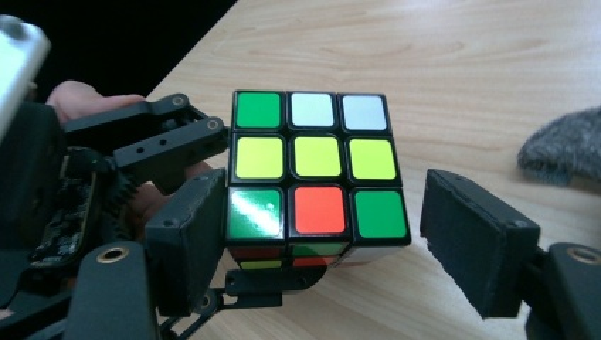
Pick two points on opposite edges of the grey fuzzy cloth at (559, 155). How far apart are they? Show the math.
Actual span ≈ 3.3 cm
Endpoints: (559, 118), (559, 184)
Span in pixels = 184 − 118 = 66 px
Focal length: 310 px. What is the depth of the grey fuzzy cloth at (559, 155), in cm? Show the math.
Depth = focal length × actual span ÷ span in pixels = 310 × 3.3 ÷ 66 = 15.5 cm
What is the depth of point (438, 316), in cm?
14.2
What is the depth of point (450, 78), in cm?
22.3
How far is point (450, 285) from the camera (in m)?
0.148
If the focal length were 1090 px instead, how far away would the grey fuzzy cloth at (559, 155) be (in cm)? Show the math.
Depth = focal length × actual span ÷ span in pixels = 1090 × 3.3 ÷ 66 = 54.5 cm
